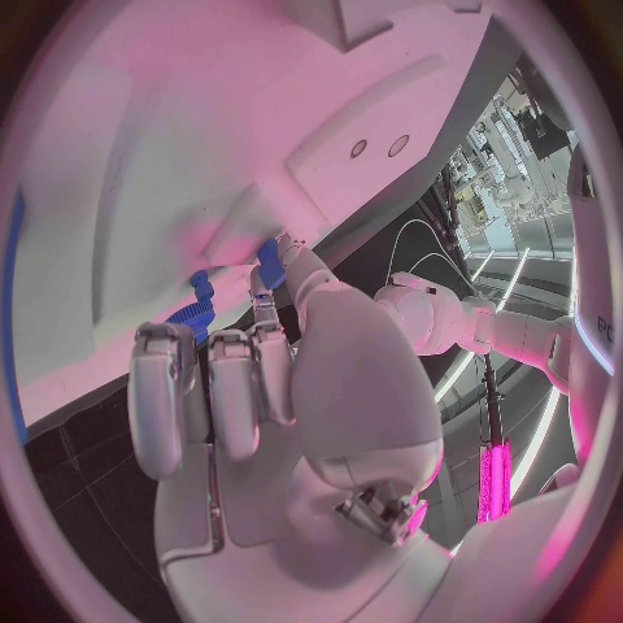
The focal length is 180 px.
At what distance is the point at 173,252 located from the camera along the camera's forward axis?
7.5cm

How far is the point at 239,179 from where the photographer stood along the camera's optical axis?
0.227 ft

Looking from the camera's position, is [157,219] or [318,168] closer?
[157,219]

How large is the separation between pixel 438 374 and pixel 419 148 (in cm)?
142.9

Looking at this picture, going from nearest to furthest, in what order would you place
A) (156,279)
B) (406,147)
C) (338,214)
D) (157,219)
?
1. (157,219)
2. (156,279)
3. (406,147)
4. (338,214)

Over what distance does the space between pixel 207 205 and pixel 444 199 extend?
2.669 feet

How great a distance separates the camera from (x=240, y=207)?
0.08m

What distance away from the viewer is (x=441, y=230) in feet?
1.75

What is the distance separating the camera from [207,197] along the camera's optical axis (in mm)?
64

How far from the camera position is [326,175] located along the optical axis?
98mm

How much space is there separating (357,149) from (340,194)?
0.144ft

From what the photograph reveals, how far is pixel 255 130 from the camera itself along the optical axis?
5.2 centimetres

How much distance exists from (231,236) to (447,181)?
724 mm

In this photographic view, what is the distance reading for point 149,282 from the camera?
0.07 m

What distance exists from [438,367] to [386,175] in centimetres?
140.4

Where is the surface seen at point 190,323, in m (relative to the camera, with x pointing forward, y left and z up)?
(0.132, 0.100, -0.008)

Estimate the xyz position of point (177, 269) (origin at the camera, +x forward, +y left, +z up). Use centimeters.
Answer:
(8.8, 7.7, 2.1)

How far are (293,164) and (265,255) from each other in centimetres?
5.6

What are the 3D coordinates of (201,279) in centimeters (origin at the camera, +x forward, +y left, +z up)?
(11.0, 7.3, 1.8)

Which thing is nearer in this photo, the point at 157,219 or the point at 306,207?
the point at 157,219

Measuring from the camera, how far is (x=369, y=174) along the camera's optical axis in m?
0.13

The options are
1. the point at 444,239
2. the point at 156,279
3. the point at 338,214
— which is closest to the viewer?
the point at 156,279
